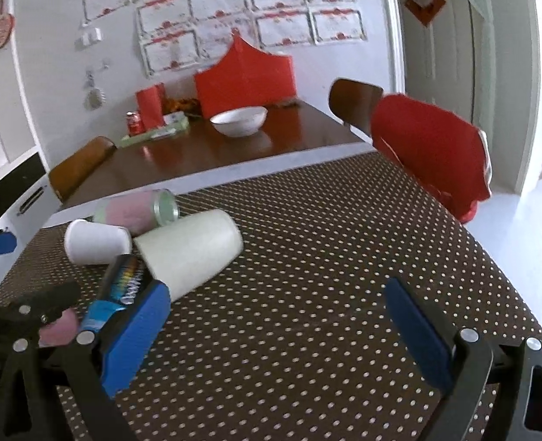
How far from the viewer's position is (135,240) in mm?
257

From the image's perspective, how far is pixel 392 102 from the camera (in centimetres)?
63.5

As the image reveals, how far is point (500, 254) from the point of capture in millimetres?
1094

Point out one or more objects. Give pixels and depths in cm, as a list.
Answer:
- blue-banded cup (115, 289): 22.2 cm
- red-covered chair (428, 154): 50.8 cm
- cream cup (193, 254): 26.9 cm

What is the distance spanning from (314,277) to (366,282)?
0.184 ft

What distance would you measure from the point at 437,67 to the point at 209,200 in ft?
7.29

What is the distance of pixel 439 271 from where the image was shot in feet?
0.82

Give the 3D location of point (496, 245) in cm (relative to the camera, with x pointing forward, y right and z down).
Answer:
(115.3, 131.9, 17.1)

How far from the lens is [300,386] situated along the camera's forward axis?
18.9 centimetres

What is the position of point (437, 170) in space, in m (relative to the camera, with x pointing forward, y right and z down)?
(0.476, 0.348, -0.100)

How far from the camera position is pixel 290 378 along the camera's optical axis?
198 millimetres

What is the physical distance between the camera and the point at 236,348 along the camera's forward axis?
22.9cm

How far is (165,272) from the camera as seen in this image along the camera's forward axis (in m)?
0.25

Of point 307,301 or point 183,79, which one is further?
point 183,79

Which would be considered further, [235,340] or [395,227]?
[395,227]

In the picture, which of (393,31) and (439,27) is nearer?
(393,31)

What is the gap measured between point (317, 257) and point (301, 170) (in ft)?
0.76

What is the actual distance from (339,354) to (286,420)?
0.244ft
